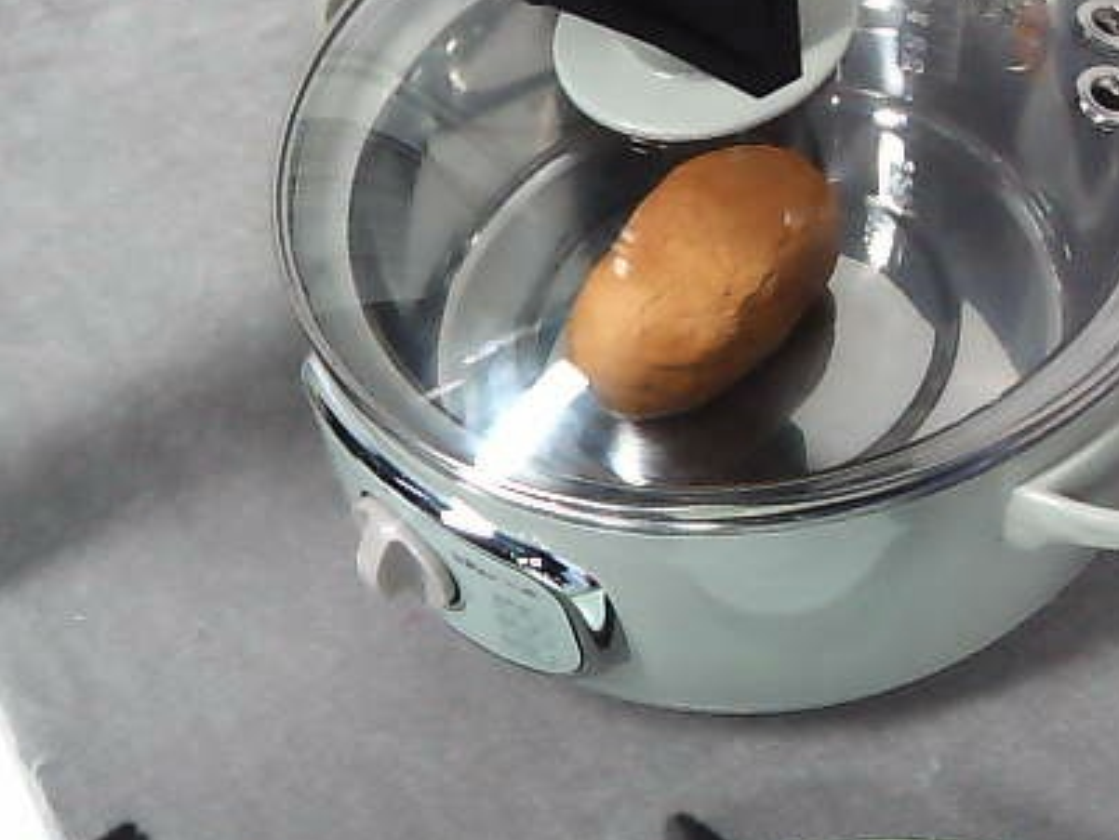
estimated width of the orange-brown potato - 6 cm
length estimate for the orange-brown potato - 9 cm
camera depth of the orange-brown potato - 35 cm
